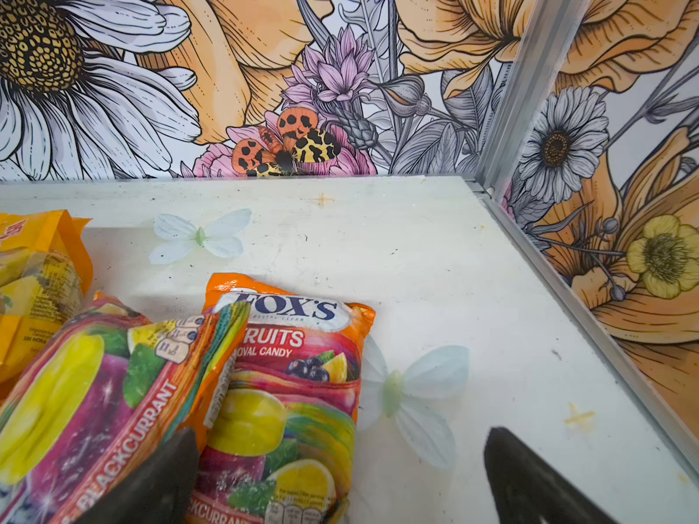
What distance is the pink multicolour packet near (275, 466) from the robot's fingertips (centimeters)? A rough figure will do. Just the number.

6

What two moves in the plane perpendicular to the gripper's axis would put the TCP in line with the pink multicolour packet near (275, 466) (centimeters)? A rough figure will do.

left: 3, down: 5

